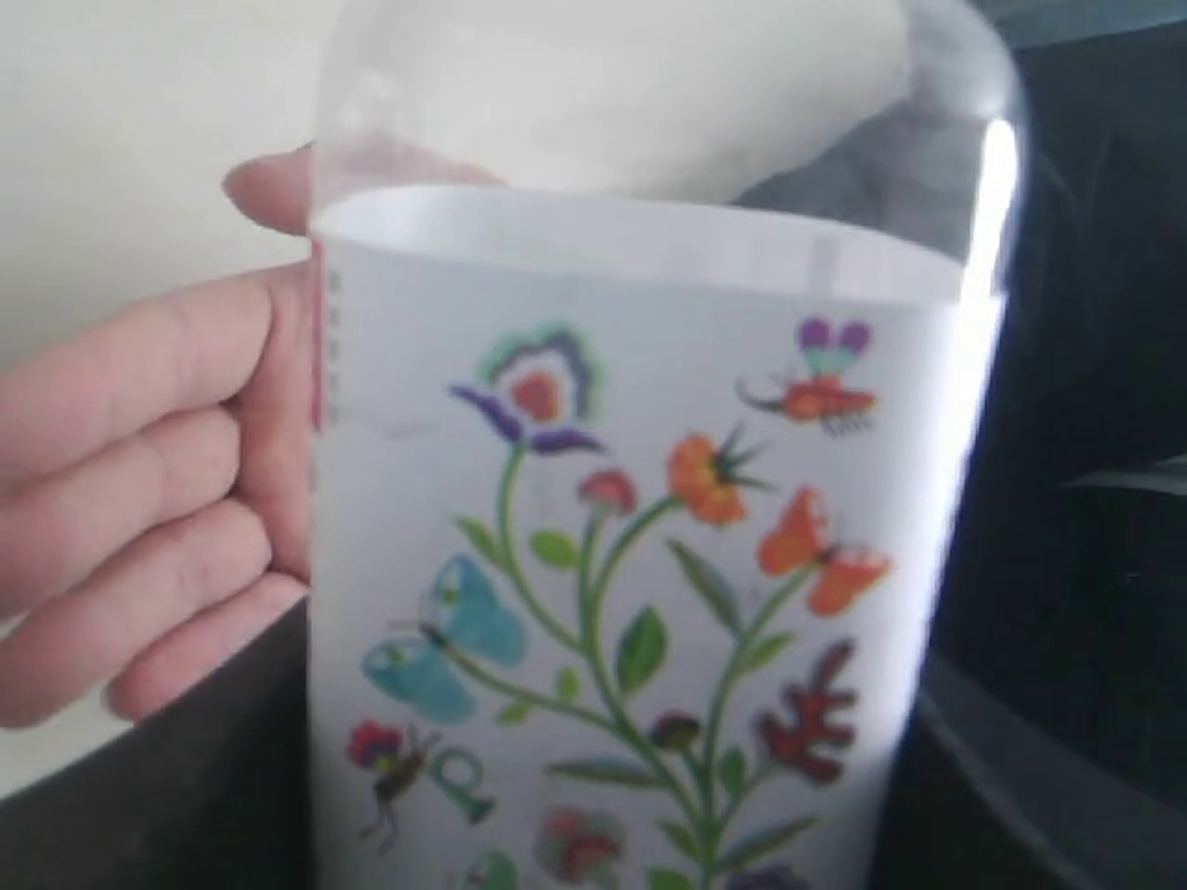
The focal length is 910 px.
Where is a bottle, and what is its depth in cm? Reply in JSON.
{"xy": [661, 258], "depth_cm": 6.5}
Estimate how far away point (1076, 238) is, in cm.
40.0
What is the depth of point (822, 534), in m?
0.067
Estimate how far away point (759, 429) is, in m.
0.065
